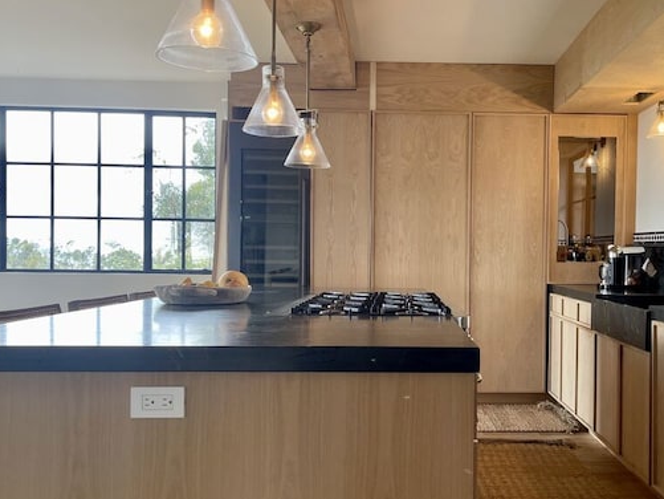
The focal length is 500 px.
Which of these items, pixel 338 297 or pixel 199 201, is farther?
pixel 199 201

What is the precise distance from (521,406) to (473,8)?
2754mm

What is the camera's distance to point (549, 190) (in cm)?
377

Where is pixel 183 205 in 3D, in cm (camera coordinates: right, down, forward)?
(-136, -40, 459)

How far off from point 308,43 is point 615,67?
1690mm

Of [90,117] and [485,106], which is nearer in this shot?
[485,106]

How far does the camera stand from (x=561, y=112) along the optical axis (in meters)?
3.74

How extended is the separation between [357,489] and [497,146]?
3223 millimetres

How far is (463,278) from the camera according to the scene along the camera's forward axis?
3759mm

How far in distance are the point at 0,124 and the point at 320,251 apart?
3.15m

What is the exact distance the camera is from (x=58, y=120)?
454 centimetres

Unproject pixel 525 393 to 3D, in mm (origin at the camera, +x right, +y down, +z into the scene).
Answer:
(1470, 1093, 3782)

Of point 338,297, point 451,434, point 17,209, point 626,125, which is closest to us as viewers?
point 451,434

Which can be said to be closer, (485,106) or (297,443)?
(297,443)

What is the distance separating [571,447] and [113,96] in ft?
14.6

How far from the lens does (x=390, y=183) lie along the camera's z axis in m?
3.78

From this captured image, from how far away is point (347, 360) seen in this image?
1064mm

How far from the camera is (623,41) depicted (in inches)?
98.3

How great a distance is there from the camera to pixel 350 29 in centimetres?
318

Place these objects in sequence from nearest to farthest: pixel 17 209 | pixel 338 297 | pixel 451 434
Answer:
1. pixel 451 434
2. pixel 338 297
3. pixel 17 209

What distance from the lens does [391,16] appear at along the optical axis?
118 inches

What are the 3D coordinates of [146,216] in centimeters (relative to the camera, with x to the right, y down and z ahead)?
(-168, -29, 456)

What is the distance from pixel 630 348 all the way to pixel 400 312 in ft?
4.74
